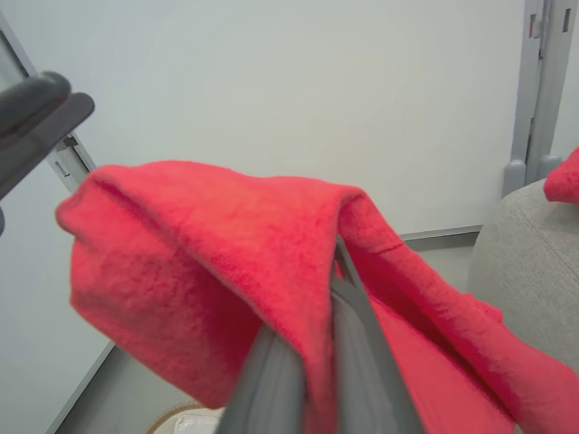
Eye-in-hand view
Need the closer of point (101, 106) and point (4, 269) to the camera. Point (4, 269)
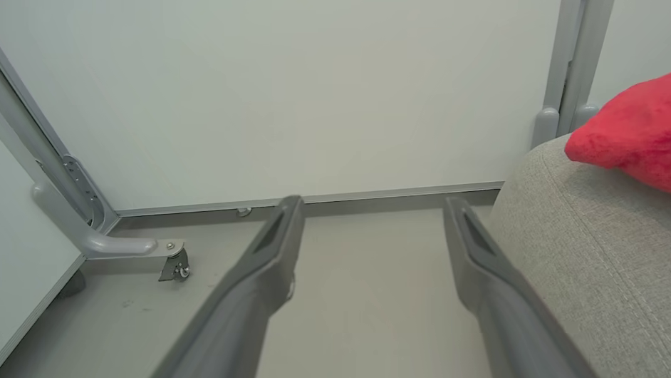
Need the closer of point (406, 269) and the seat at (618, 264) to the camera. The seat at (618, 264)
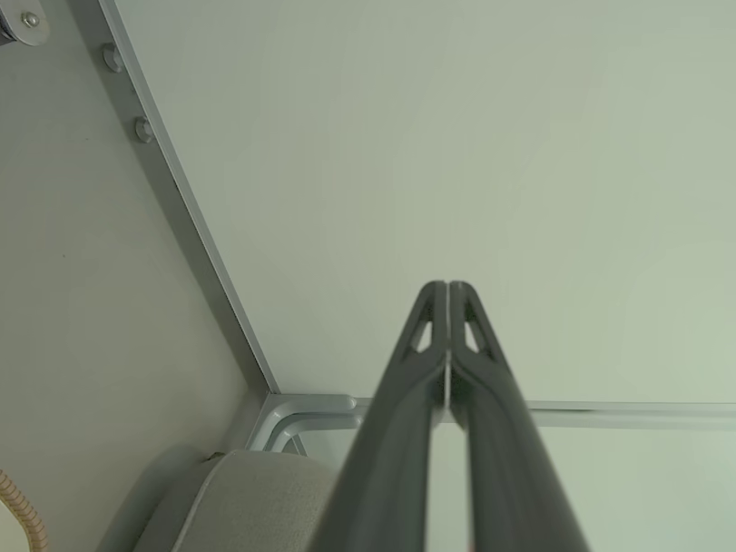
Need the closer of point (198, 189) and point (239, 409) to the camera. Point (198, 189)
